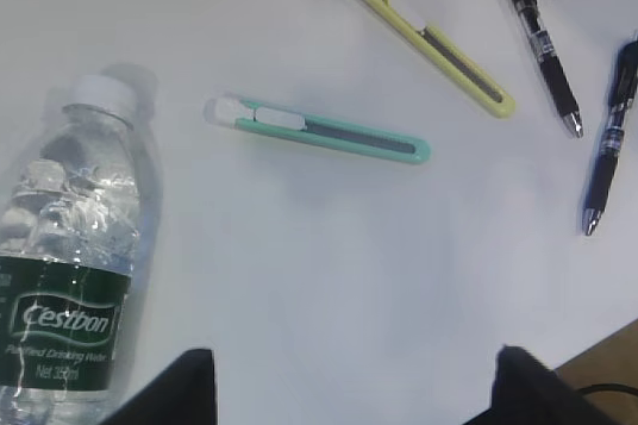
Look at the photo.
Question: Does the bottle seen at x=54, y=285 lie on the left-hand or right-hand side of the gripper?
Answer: left

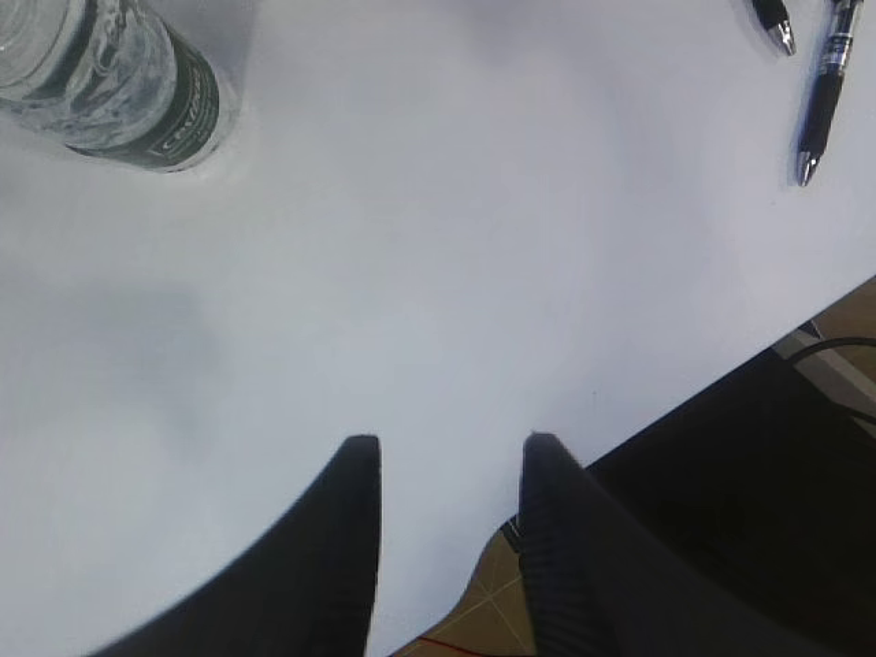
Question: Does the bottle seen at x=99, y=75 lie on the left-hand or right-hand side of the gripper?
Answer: left

